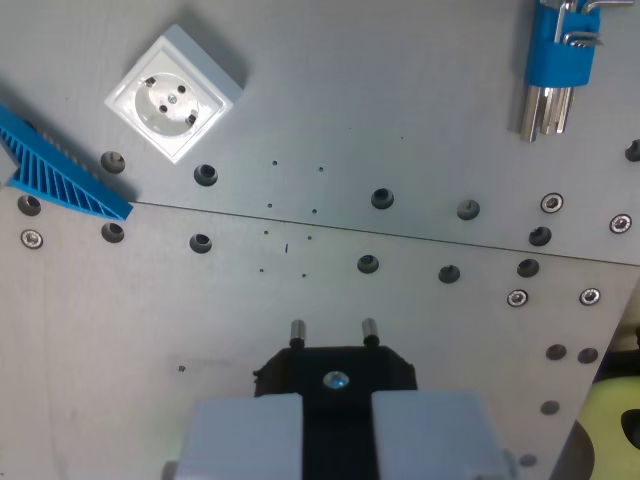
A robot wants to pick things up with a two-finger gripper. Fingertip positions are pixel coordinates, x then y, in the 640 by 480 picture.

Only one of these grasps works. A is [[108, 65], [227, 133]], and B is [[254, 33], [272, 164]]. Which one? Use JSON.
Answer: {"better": "A", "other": "misses"}

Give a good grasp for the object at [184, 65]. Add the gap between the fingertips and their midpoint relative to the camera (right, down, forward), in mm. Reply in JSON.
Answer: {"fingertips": [[130, 51], [221, 130]], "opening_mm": 77, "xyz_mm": [-97, -107, 422]}

